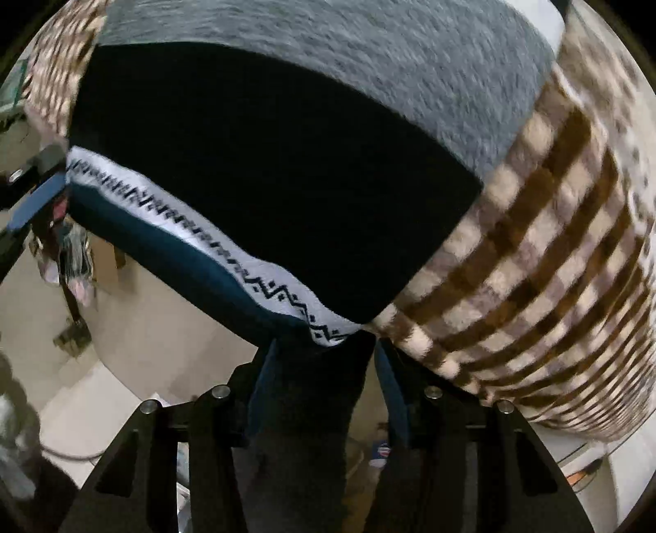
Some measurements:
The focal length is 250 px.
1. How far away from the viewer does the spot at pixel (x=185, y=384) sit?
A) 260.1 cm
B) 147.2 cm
B
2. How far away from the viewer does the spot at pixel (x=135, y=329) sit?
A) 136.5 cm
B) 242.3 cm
A
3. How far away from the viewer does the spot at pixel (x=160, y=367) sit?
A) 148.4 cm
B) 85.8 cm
A
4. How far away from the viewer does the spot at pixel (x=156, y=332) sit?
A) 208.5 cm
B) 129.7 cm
B
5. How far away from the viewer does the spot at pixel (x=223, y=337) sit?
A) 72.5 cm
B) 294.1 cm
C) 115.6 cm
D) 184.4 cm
C
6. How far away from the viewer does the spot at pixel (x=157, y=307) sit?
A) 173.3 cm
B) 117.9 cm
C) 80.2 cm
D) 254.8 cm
B
